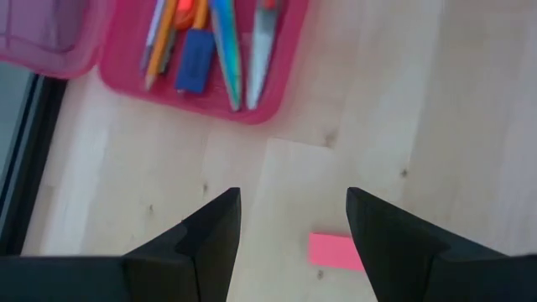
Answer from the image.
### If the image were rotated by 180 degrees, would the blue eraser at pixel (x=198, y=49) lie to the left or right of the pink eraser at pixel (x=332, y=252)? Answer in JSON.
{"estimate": "right"}

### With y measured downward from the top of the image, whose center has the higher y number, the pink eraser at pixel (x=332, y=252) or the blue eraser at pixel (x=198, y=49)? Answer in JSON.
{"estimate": "the pink eraser"}

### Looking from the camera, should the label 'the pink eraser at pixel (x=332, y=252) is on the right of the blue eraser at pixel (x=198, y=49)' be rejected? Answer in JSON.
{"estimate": "no"}

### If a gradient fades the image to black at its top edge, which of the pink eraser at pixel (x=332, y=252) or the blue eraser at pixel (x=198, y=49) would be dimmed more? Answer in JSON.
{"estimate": "the blue eraser"}

